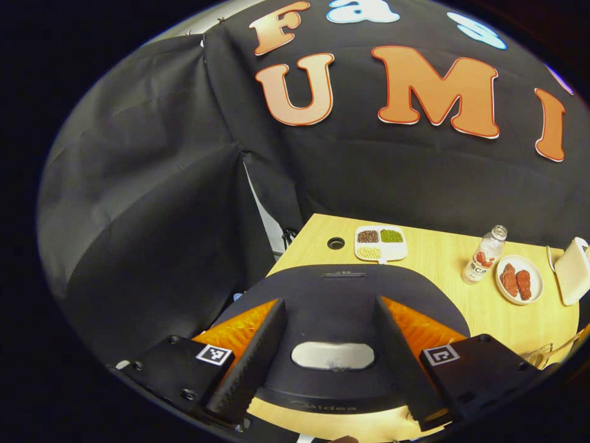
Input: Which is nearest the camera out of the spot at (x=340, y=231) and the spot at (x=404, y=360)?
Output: the spot at (x=404, y=360)
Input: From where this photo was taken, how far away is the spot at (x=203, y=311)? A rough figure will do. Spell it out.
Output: eight hundred sixteen millimetres
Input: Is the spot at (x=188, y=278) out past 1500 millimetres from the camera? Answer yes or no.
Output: no
